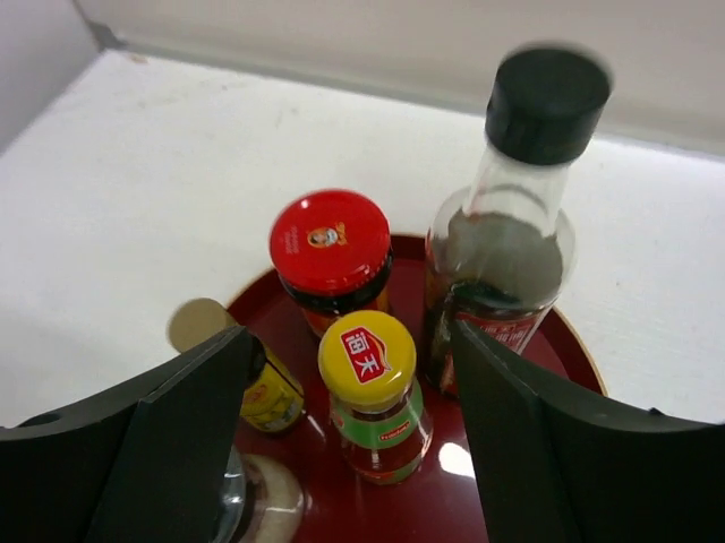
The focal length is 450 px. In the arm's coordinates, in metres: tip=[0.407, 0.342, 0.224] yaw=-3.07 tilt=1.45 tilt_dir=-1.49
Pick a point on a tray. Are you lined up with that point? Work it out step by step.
Tray: at (434, 506)
Spot straight below the gripper: (351, 340)
Error right in the picture ≈ 0.034 m
Error up in the picture ≈ -0.034 m
Picture right, in the arm's axes = (cos(yaw), sin(yaw)) = (cos(-3.07), sin(-3.07)) = (-0.997, -0.072)
Picture up, in the arm's axes = (-sin(yaw), cos(yaw)) = (0.072, -0.997)
Move = error right × picture right + error up × picture up = 0.034 × (-0.997, -0.072) + (-0.034) × (0.072, -0.997) = (-0.036, 0.031) m
Target = tip + move = (0.407, 0.342) + (-0.036, 0.031) = (0.371, 0.373) m
Distance to move = √((-0.036)² + 0.031²) = 0.048 m
Lined up (within 0.02 m)? 0.048 ≥ 0.02, so no
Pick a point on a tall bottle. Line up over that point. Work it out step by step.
Tall bottle: at (500, 242)
Spot straight below the gripper: (351, 340)
Error right in the picture ≈ 0.057 m
Error up in the picture ≈ 0.039 m
Picture right, in the arm's axes = (cos(yaw), sin(yaw)) = (cos(-3.07), sin(-3.07)) = (-0.997, -0.072)
Picture up, in the arm's axes = (-sin(yaw), cos(yaw)) = (0.072, -0.997)
Move = error right × picture right + error up × picture up = 0.057 × (-0.997, -0.072) + 0.039 × (0.072, -0.997) = (-0.054, -0.043) m
Target = tip + move = (0.407, 0.342) + (-0.054, -0.043) = (0.353, 0.299) m
Distance to move = √((-0.054)² + (-0.043)²) = 0.069 m
Lined up already (within 0.02 m)? 0.069 ≥ 0.02, so no
